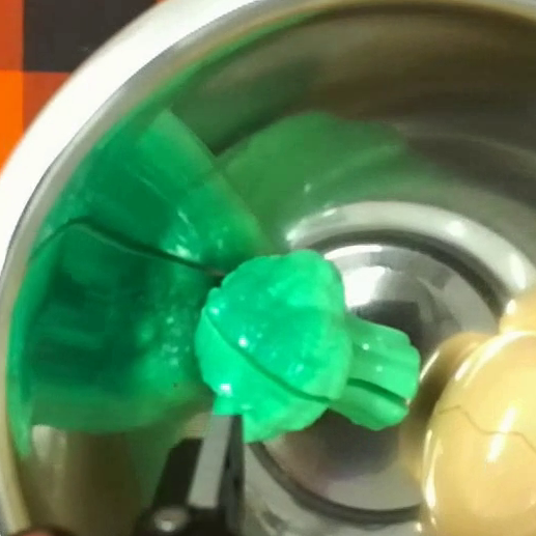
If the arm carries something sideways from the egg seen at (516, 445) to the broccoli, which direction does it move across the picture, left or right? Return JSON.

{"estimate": "left"}

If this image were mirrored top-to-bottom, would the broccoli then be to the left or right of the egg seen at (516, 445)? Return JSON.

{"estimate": "left"}

